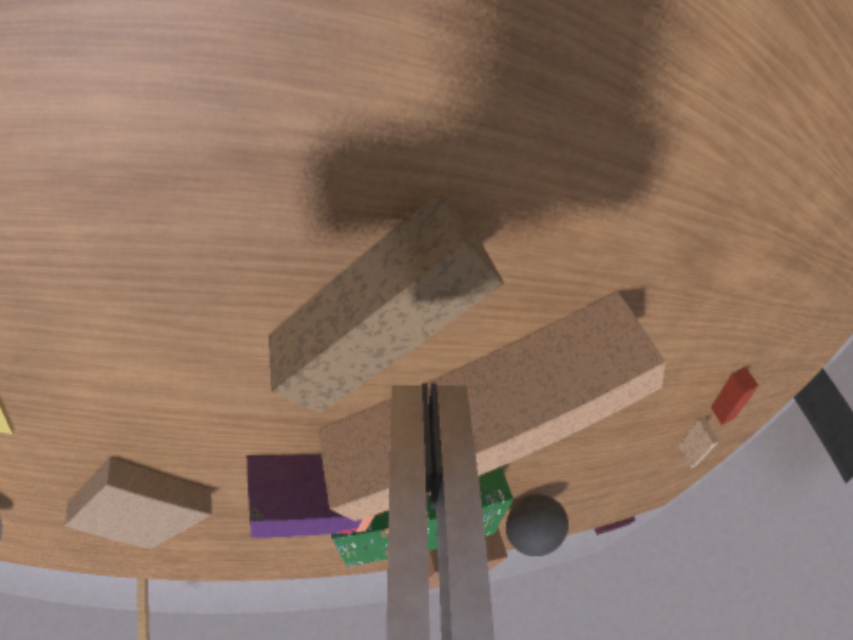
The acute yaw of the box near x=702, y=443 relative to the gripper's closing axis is 84 degrees.
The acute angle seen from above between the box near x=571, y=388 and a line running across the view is 22 degrees.
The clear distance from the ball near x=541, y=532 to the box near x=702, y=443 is 0.177 m.
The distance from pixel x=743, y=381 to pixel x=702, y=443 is 0.107 m.
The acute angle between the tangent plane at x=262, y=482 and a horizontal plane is 90 degrees.
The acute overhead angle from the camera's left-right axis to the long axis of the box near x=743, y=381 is 81 degrees.
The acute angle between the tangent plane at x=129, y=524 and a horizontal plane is 0 degrees.
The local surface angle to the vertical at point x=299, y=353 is 0 degrees.
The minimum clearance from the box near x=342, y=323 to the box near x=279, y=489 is 0.097 m.
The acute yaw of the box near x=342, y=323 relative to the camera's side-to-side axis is 37 degrees.
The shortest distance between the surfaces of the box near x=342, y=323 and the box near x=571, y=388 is 0.059 m.
